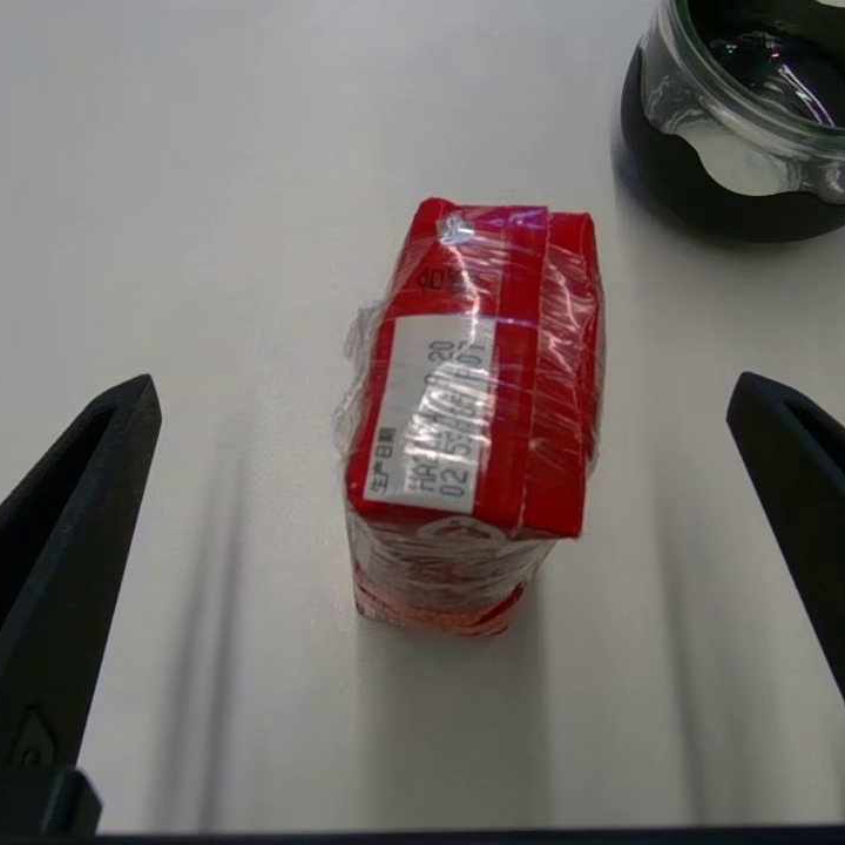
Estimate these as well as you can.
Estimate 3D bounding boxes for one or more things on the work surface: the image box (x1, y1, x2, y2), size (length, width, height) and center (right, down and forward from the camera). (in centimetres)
- red carton box: [345, 198, 604, 635], [5.1, 3.1, 9.1], [0.6, 1.0, 13.9] cm

